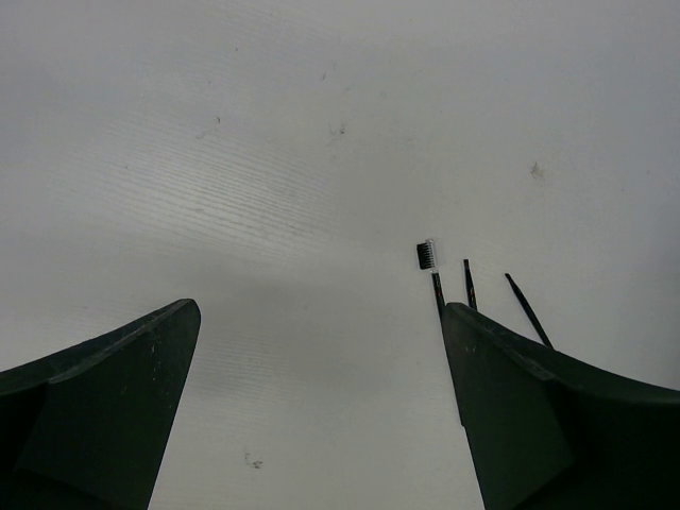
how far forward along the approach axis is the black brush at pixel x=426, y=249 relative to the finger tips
152 mm.
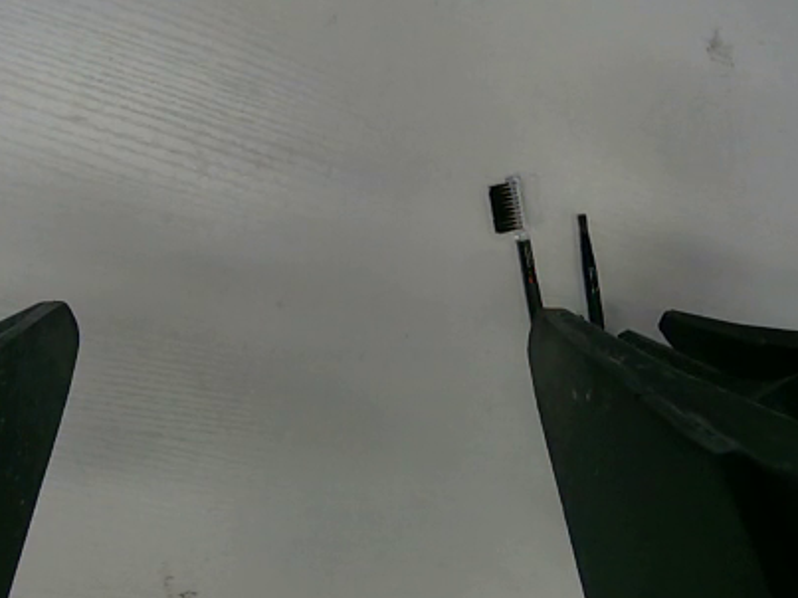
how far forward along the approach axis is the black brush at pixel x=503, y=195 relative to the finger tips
153 mm.
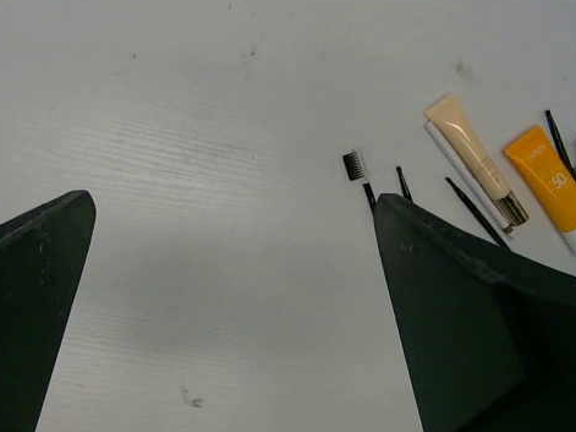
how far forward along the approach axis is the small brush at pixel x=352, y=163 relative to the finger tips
159 mm.
